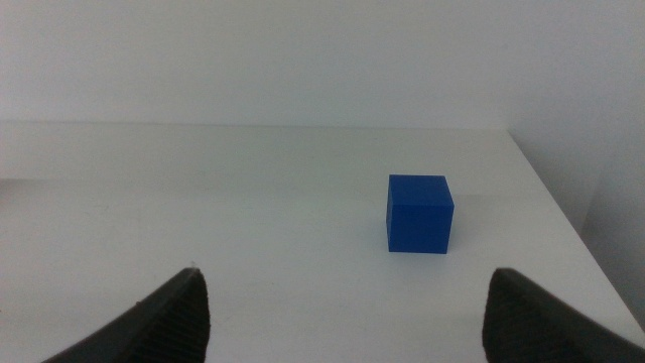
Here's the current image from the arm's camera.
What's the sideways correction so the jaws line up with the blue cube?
Roughly 71 millimeters right.
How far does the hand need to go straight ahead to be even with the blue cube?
About 240 millimeters along the axis.
